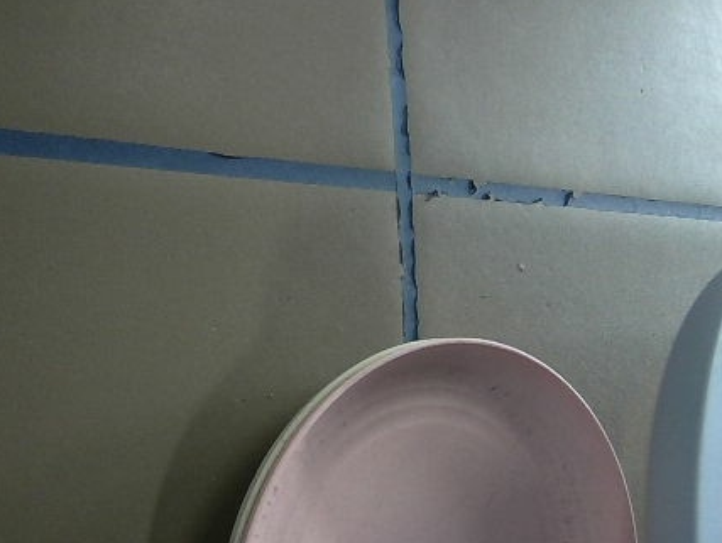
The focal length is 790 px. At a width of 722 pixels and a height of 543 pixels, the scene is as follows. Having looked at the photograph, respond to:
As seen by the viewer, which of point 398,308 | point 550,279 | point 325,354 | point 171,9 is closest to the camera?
point 171,9

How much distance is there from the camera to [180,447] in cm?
31.5

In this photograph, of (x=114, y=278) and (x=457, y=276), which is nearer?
(x=114, y=278)

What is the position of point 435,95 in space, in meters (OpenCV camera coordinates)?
(0.038, -0.091, 0.418)

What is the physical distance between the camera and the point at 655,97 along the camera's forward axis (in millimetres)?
532

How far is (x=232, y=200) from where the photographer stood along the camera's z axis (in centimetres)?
34.2

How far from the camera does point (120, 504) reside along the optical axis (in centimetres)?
29.8

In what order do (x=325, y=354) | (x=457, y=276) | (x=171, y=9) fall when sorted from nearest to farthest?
(x=171, y=9)
(x=325, y=354)
(x=457, y=276)

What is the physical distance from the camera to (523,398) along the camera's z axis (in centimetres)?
38.9

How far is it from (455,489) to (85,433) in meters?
0.179

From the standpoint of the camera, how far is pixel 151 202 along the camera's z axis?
320 millimetres

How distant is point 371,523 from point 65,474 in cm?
13.7

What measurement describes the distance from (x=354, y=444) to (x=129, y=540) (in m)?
0.104

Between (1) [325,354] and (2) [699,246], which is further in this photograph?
(2) [699,246]

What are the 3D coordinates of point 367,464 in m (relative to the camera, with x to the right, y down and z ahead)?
(0.003, 0.087, 0.351)

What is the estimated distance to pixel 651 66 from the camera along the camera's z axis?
0.533 metres

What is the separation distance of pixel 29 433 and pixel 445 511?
0.642ft

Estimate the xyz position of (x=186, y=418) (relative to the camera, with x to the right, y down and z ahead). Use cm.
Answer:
(-7.2, 6.1, 31.8)

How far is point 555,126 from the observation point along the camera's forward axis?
47.1cm

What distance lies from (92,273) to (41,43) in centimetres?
9.1

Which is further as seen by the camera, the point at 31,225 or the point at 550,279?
the point at 550,279

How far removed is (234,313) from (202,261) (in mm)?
27

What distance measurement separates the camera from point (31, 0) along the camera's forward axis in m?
0.301
